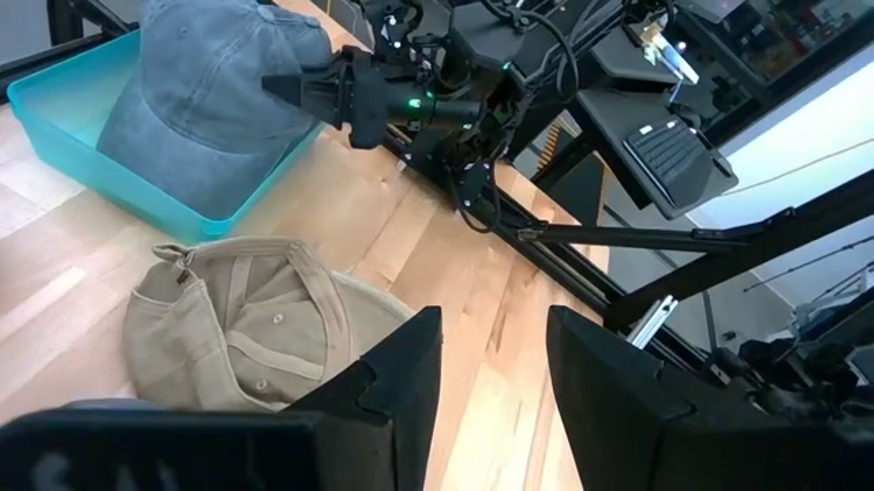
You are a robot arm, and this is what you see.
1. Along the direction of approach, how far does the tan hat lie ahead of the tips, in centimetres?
24
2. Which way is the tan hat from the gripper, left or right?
left
